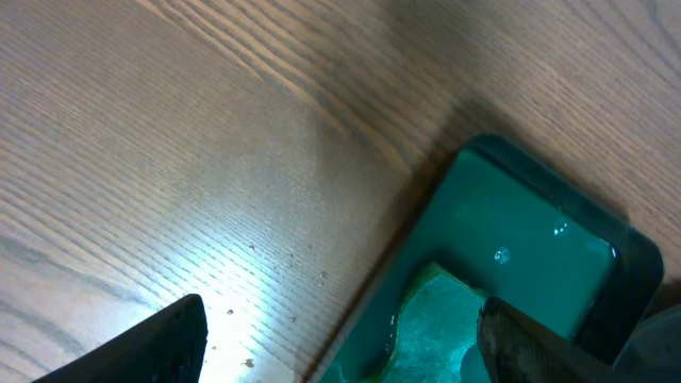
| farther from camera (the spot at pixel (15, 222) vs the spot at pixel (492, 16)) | The spot at pixel (492, 16) |
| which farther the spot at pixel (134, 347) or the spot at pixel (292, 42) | The spot at pixel (292, 42) |
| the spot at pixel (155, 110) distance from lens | 0.253 m |
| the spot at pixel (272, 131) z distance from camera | 0.263 m |
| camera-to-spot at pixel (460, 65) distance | 0.279 m |
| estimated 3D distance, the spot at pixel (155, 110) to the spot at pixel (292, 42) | 0.113 m |
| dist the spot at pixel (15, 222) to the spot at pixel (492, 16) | 0.394 m |
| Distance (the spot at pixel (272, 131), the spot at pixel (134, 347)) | 0.213 m |
